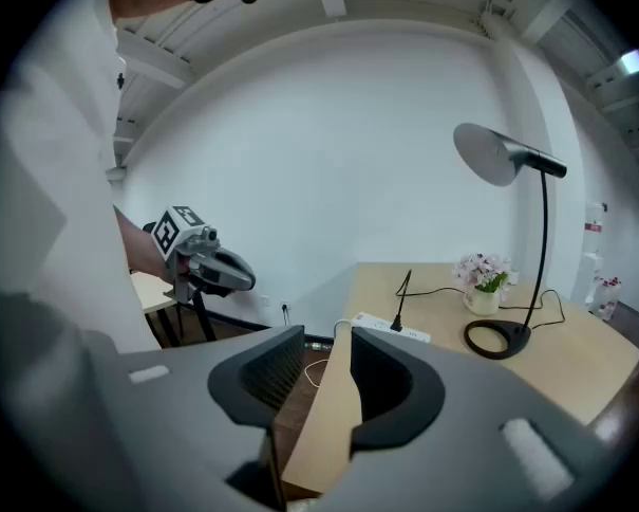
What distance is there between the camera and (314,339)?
125.1 cm

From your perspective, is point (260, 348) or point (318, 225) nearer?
point (260, 348)

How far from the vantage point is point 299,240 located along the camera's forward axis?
3.416 feet

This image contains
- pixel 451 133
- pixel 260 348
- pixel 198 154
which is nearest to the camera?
pixel 260 348

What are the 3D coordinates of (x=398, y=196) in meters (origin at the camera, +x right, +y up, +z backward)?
(0.436, 0.329, -0.788)

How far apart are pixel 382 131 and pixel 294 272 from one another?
1.05 meters

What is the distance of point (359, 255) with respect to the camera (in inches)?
37.43

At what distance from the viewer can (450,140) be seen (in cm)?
60.0

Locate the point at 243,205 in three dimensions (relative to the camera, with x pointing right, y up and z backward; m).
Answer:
(-0.563, 0.365, -1.086)

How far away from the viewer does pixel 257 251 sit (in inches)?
45.86

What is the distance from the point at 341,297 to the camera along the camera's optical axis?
107.3cm

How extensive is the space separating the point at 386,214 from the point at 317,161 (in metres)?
0.51

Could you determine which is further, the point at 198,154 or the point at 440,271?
the point at 198,154

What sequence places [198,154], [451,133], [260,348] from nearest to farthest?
[260,348] → [451,133] → [198,154]

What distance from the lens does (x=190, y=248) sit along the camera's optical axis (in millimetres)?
214

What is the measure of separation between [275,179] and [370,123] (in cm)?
67.5

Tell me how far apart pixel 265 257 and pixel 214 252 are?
91.9cm

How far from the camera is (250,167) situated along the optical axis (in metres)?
0.99

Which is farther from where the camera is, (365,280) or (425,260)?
(425,260)

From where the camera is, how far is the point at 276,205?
3.336 ft

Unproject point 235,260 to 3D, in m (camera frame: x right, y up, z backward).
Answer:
(-0.157, -0.010, -0.278)

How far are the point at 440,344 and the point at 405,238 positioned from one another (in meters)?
0.66

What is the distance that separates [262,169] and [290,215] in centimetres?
37.9
